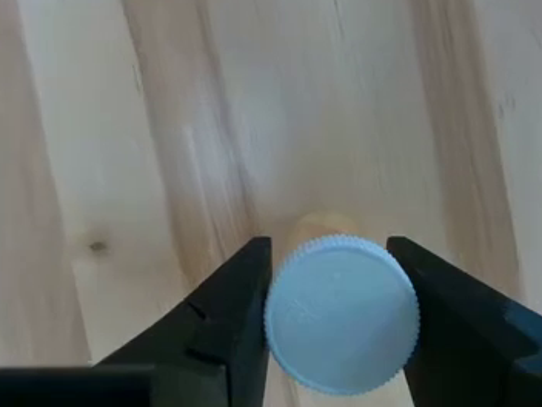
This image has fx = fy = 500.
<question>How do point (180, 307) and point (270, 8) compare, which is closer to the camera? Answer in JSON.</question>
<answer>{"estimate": "point (180, 307)"}</answer>
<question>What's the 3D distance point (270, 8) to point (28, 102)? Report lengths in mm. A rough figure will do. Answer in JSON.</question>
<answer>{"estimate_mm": 77}</answer>
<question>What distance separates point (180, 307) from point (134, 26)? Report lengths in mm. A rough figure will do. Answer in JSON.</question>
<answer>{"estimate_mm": 101}</answer>
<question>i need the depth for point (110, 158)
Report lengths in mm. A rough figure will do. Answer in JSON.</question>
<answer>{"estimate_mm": 149}</answer>
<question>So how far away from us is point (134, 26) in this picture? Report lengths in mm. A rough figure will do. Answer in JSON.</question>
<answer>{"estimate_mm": 146}</answer>
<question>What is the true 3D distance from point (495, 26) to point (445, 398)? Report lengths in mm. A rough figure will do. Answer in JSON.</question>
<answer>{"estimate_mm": 108}</answer>
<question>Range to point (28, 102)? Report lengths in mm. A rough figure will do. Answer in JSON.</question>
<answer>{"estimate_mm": 150}</answer>
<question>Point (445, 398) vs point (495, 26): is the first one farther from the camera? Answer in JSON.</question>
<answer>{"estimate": false}</answer>
